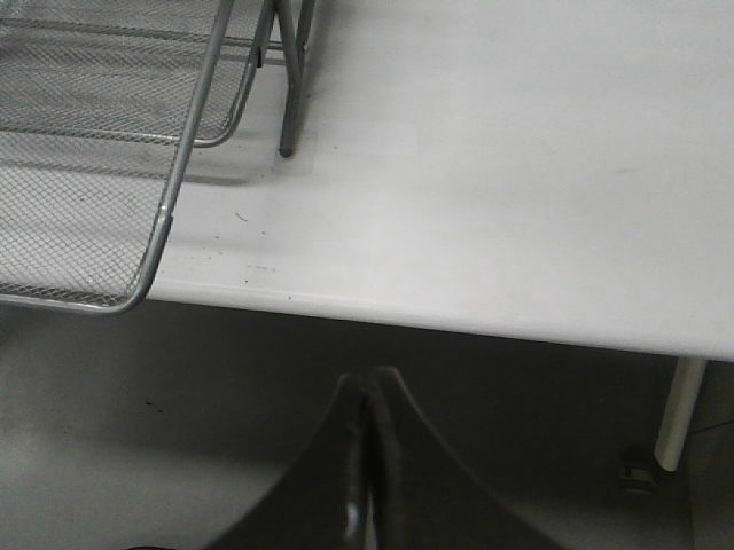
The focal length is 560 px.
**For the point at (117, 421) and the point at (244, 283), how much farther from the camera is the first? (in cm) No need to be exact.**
Around 68 cm deeper.

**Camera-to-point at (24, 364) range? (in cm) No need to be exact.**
I'd estimate 111 cm.

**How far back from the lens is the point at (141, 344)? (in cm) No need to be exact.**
That's 111 cm.

